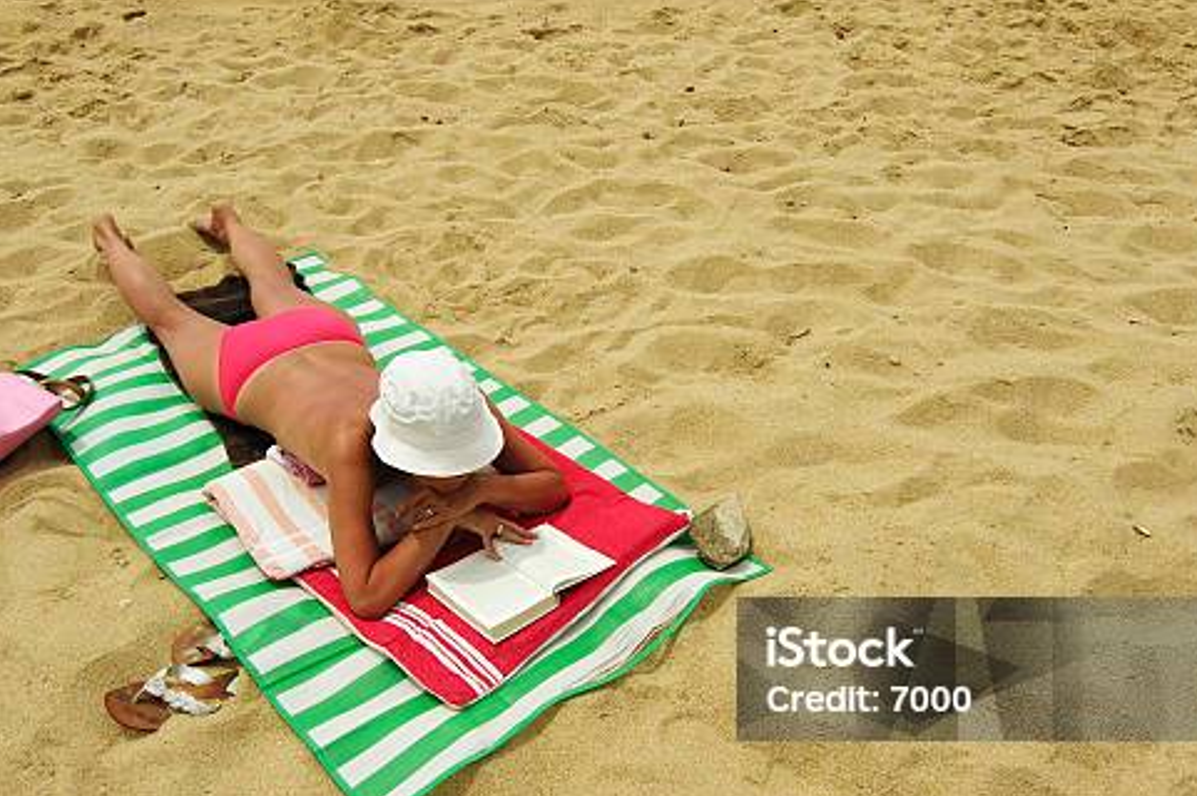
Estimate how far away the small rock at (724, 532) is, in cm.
311.3
